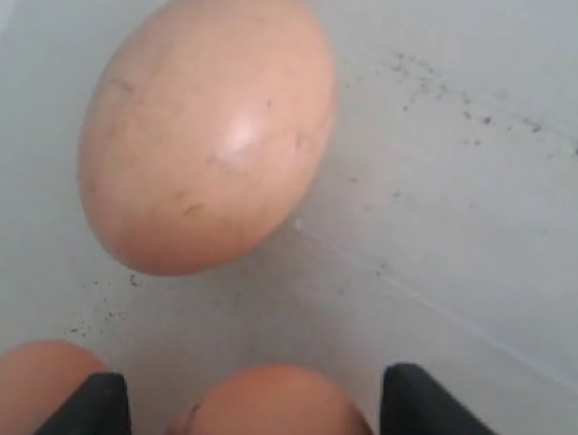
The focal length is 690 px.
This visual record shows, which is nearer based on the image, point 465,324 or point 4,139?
point 465,324

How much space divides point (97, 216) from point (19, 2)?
3.99 inches

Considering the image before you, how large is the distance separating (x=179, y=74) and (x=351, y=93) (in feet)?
0.16

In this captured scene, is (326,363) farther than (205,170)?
Yes

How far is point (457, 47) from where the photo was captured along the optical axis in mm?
142

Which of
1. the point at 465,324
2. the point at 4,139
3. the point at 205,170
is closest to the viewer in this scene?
the point at 205,170

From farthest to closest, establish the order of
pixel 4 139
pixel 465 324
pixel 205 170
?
pixel 4 139 > pixel 465 324 > pixel 205 170

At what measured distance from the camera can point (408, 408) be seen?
102mm

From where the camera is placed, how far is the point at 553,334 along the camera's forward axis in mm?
128

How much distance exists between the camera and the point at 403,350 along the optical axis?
138 millimetres

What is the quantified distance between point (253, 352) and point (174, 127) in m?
0.06

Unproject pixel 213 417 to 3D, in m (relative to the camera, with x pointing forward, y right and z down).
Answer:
(0.102, -0.011, 0.029)

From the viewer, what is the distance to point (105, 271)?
0.554 ft

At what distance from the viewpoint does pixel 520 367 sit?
0.426ft

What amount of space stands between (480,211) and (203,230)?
0.05 meters

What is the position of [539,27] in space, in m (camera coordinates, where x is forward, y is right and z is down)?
(0.137, 0.047, -0.036)

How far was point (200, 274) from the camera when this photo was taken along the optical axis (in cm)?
15.7

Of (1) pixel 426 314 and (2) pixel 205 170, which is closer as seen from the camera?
(2) pixel 205 170

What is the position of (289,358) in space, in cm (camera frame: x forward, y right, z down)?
(14.7, 0.0, 3.0)

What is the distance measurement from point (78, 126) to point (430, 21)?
9.1 cm

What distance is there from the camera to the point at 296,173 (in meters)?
0.12

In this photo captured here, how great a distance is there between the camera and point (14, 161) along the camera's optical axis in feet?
0.61

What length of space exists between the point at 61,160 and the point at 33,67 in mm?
30
